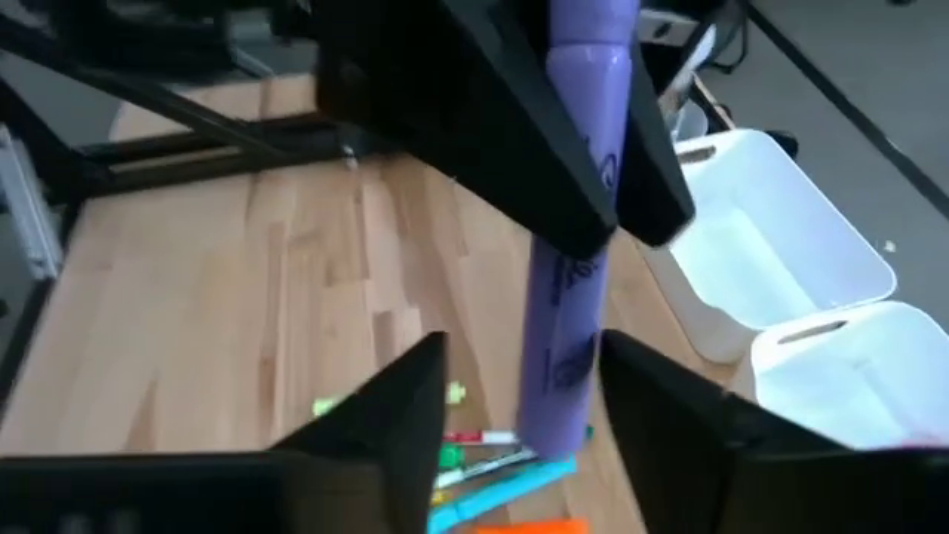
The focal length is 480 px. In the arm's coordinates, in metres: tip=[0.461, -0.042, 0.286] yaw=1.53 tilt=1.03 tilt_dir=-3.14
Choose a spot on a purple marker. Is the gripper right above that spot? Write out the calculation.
Purple marker: pixel (571, 282)
Where the gripper would land: (529, 349)
Gap right in the image ≈ 0.010 m
Gap up in the image ≈ 0.005 m
Image right, in the arm's axes = (cos(yaw), sin(yaw)) = (cos(1.53), sin(1.53)) = (0.041, 0.999)
Image up, in the arm's axes = (-sin(yaw), cos(yaw)) = (-0.999, 0.041)
Move = gap right × image right + gap up × image up = 0.010 × (0.041, 0.999) + 0.005 × (-0.999, 0.041) = (-0.005, 0.010) m
New position = tip + move = (0.461, -0.042) + (-0.005, 0.010) = (0.456, -0.032) m
Length of the move = √((-0.005)² + 0.010²) = 0.011 m
Lined up (within 0.02 m)? 0.011 < 0.02, so yes
